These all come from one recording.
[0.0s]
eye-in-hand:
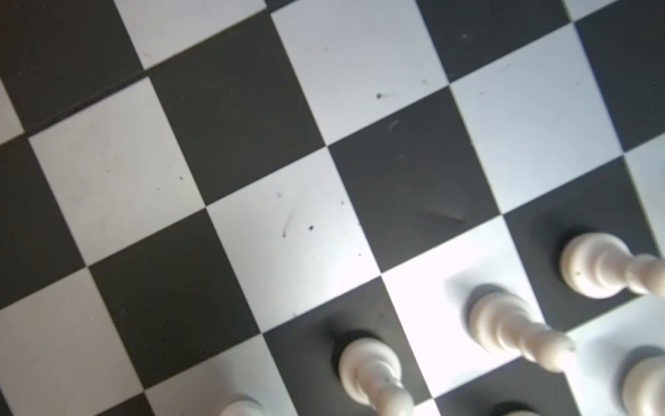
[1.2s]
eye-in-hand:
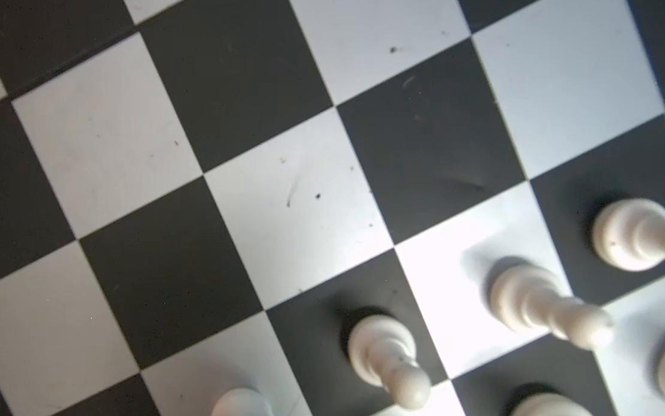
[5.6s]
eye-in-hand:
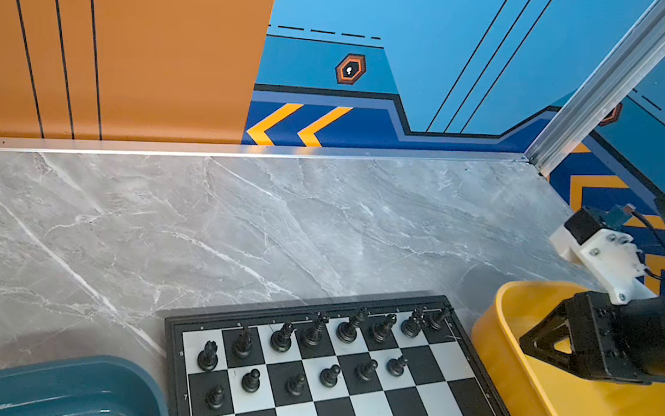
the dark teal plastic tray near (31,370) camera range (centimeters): 23.8
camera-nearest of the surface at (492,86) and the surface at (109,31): surface at (109,31)
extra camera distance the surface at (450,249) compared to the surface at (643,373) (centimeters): 19.9
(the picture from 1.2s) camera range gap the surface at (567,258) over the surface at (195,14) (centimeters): 2.2
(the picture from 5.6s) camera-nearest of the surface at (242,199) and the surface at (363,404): surface at (363,404)
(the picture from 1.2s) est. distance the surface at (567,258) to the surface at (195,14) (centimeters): 10.8
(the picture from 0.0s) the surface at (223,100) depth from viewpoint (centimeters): 10.4
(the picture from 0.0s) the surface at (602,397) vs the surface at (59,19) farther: surface at (602,397)
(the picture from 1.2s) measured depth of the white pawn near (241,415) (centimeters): 9.2
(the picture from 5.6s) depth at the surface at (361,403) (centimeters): 37.1
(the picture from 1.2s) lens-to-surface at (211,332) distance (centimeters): 9.8
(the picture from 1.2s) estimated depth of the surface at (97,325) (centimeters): 9.2
